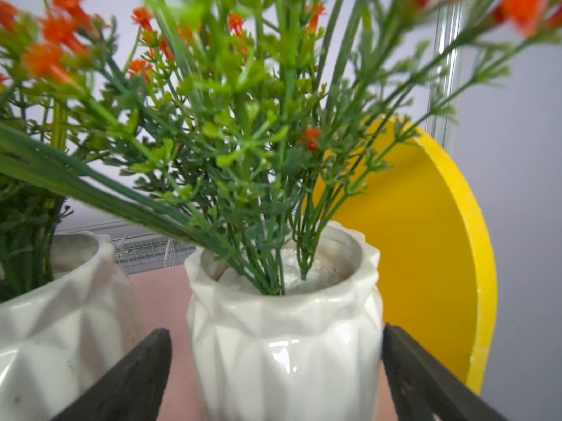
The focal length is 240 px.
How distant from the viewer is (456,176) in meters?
0.122

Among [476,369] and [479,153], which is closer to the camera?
[476,369]

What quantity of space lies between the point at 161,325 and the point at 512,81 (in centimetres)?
60.9

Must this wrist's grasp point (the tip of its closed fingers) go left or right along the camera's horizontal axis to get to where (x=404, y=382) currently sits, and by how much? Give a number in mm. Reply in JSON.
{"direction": "right", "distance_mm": 46}

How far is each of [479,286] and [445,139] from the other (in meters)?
0.504

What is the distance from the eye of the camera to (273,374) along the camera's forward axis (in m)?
0.072

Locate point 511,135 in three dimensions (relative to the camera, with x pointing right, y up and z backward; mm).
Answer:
(399, 122, -426)

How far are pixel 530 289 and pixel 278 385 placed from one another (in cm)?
57.3

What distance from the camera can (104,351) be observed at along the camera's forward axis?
0.100 meters

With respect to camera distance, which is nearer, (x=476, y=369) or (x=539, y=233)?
(x=476, y=369)

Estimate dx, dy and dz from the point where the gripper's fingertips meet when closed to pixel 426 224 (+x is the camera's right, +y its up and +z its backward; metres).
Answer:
(0.084, 0.042, -0.038)

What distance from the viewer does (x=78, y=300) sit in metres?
0.092

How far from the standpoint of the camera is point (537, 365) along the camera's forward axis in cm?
43.2

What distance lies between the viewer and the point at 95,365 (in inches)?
3.76

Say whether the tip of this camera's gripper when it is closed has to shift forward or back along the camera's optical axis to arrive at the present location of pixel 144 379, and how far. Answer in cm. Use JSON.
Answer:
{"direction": "back", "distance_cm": 2.0}

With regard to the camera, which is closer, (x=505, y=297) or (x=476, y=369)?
(x=476, y=369)

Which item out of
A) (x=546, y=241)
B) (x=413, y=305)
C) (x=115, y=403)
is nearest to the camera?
(x=115, y=403)

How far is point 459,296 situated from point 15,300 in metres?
0.185

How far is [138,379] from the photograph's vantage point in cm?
7.3

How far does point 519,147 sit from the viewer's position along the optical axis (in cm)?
42.1

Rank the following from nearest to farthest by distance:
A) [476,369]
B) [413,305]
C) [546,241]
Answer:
[476,369] < [413,305] < [546,241]

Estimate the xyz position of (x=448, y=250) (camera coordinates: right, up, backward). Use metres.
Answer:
(0.085, -0.019, -0.124)

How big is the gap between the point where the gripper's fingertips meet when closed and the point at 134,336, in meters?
0.076

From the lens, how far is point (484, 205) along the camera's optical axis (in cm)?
47.5

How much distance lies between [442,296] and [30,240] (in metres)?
0.193

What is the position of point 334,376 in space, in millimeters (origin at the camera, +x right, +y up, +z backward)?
(17, -49, -75)

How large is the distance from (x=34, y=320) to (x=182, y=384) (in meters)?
0.086
